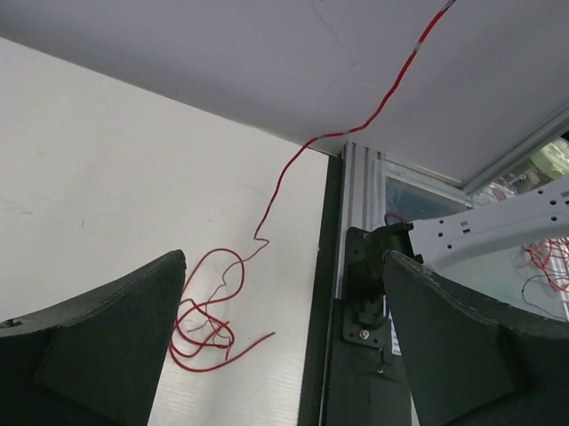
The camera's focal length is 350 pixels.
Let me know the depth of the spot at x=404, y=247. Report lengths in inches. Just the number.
17.6
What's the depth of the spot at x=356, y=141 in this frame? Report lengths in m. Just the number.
0.732
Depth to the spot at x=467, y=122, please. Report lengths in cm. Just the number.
64.8
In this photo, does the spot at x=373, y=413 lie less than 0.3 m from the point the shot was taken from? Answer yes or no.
No.
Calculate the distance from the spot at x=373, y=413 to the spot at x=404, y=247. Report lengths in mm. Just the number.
236
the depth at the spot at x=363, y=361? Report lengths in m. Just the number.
0.506
